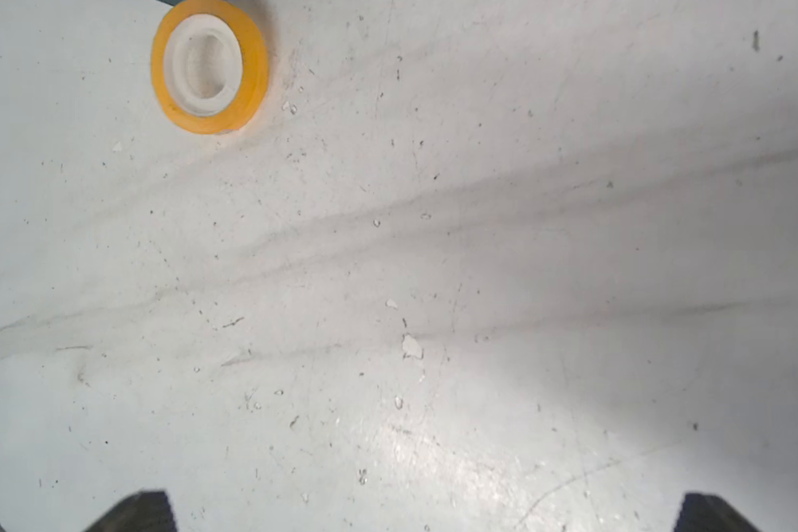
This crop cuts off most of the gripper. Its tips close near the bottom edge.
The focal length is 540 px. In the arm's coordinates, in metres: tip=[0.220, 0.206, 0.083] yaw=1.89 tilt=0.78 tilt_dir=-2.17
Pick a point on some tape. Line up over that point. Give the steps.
Tape: at (206, 50)
Where the gripper would land: (554, 436)
Offset right in the picture ≈ -0.153 m
Offset up in the picture ≈ 0.138 m
Picture right, in the arm's axes = (cos(yaw), sin(yaw)) = (cos(1.89), sin(1.89)) = (-0.314, 0.949)
Picture up, in the arm's axes = (-sin(yaw), cos(yaw)) = (-0.949, -0.314)
Move = offset right × picture right + offset up × picture up = -0.153 × (-0.314, 0.949) + 0.138 × (-0.949, -0.314) = (-0.083, -0.189) m
Target = tip + move = (0.220, 0.206) + (-0.083, -0.189) = (0.137, 0.017) m
Distance to move = √((-0.083)² + (-0.189)²) = 0.206 m
Lined up before the move (within 0.02 m)? 0.206 ≥ 0.02, so no
